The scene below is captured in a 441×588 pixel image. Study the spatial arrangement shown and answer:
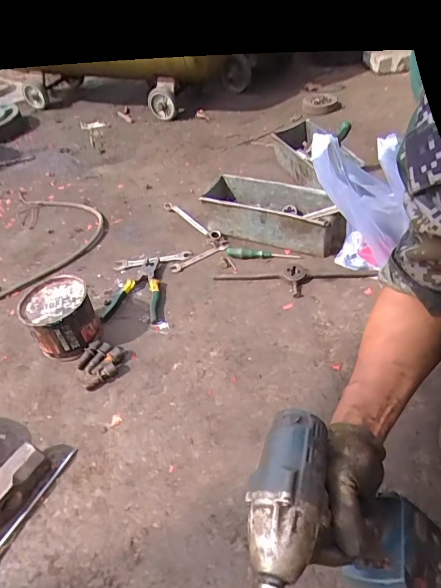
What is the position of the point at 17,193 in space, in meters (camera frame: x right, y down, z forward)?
(-0.600, -0.295, 1.195)

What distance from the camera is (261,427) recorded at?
603mm

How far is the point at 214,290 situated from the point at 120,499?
0.408m

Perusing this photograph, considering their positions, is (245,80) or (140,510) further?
(245,80)

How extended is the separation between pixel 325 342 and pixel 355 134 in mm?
713

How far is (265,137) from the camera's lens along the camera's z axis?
3.846ft

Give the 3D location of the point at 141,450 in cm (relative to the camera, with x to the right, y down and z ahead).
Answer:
(-11.8, 23.2, 60.1)

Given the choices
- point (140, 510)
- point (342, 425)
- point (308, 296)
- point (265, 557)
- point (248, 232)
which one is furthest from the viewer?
point (248, 232)

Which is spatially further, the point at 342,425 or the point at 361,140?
the point at 361,140

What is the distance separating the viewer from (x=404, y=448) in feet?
1.836

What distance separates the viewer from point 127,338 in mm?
759

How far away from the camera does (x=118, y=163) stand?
1.144 meters

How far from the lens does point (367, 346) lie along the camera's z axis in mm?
482

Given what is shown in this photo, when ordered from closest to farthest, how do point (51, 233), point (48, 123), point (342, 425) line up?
point (342, 425) < point (51, 233) < point (48, 123)

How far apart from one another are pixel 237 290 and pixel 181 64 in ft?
2.359

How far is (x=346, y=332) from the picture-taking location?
0.709 meters

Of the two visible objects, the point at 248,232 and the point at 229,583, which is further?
the point at 248,232

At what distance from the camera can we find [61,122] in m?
1.284

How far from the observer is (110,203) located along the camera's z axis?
103.4cm

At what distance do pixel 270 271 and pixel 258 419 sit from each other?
323mm

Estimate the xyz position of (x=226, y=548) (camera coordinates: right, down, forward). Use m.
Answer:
(0.007, 0.315, 0.501)

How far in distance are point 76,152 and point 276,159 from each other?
0.602 meters

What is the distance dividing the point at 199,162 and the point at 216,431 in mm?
777
